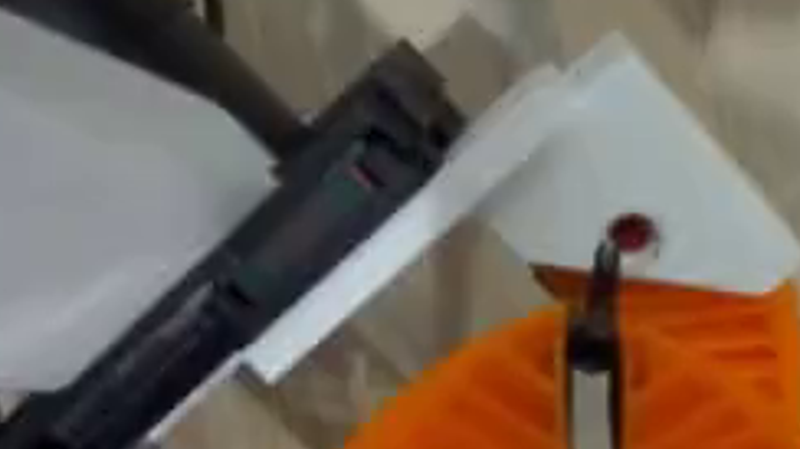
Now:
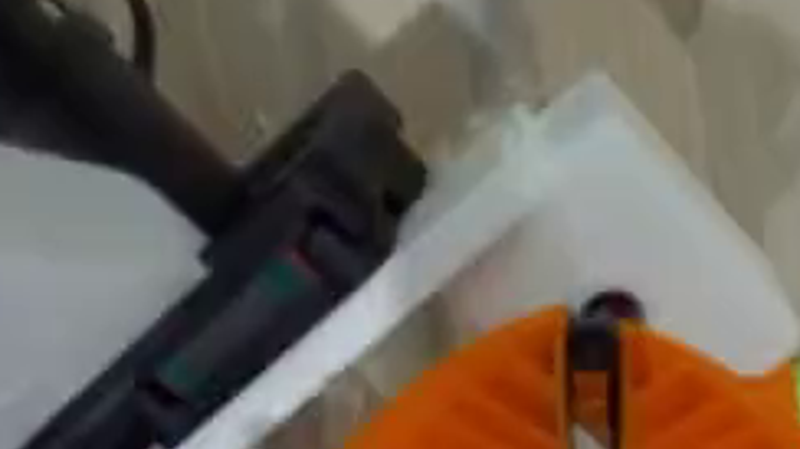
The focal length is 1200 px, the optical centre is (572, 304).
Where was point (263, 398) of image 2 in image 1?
[324, 302]
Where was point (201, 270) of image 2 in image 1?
[273, 182]
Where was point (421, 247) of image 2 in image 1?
[463, 163]
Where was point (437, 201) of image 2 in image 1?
[476, 130]
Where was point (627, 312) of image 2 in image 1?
[643, 238]
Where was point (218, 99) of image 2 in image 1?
hidden
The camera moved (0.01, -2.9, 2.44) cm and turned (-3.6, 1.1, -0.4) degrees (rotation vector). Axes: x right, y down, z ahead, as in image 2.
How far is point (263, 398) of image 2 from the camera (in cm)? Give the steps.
In image 1: (324, 302)
Lens distortion: small
With the camera's turn undone = (324, 302) rotated by (3.6, -1.1, 0.4) degrees = (300, 225)
Parallax in y = 225 - 398 = -173 px
Pixels from centre = 225 - 304 = -79 px
Depth = (focal length * move down - pixels from centre * move ahead) / parallax = (1200 * (-2.9) - (-79) * 2.44) / (-173) = (-3480 - (-192.76)) / (-173) = -3287.24 / (-173) = 19.0 cm
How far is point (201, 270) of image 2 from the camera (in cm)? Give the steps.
In image 1: (273, 182)
Lens distortion: small
With the camera's turn undone = (273, 182) rotated by (3.6, -1.1, 0.4) degrees = (247, 102)
Parallax in y = 102 - 270 = -168 px
Pixels from centre = 102 - 304 = -202 px
Depth = (focal length * move down - pixels from centre * move ahead) / parallax = (1200 * (-2.9) - (-202) * 2.44) / (-168) = (-3480 - (-492.88)) / (-168) = -2987.12 / (-168) = 17.8 cm
